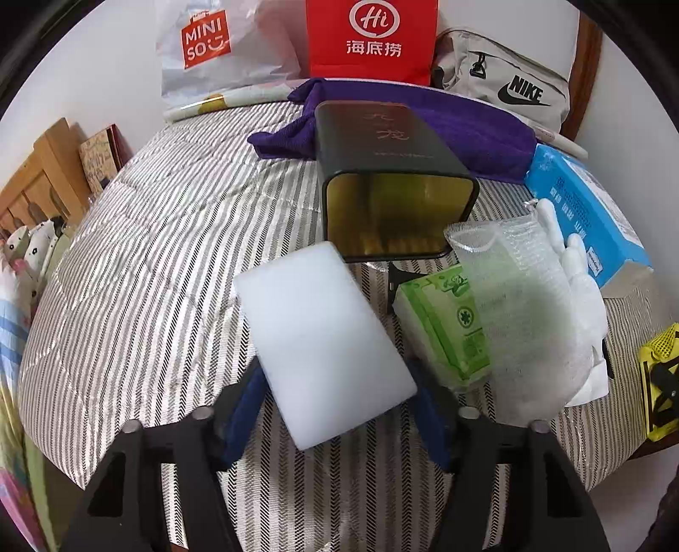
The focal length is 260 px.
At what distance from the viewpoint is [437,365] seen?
10.2 centimetres

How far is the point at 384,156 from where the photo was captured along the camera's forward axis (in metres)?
0.11

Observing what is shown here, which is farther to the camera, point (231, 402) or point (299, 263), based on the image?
point (299, 263)

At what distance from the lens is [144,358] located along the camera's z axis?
0.396ft

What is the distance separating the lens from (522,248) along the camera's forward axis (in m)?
0.11

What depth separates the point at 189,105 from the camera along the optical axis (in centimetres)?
30.4

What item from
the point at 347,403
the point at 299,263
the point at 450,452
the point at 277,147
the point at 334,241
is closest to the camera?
the point at 450,452

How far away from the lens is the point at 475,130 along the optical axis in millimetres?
287

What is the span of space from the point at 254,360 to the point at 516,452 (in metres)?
0.10

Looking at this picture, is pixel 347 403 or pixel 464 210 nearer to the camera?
pixel 347 403

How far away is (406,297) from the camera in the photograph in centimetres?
11.2

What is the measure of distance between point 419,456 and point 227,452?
84 millimetres

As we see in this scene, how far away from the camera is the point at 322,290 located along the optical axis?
0.11m

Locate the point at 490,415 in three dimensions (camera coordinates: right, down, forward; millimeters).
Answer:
(80, 62, 107)

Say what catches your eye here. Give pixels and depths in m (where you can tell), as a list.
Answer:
- dark tin (395,187): 0.111 m
- striped bed (170,238): 0.169 m
- green pack (441,323): 0.104 m
- blue tissue pack (590,212)
- bubble-wrap pouch (522,323): 0.101 m

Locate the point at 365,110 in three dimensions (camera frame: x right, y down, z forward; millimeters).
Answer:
(21, -129, 149)

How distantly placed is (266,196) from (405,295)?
0.463 feet

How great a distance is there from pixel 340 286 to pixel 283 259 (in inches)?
1.17
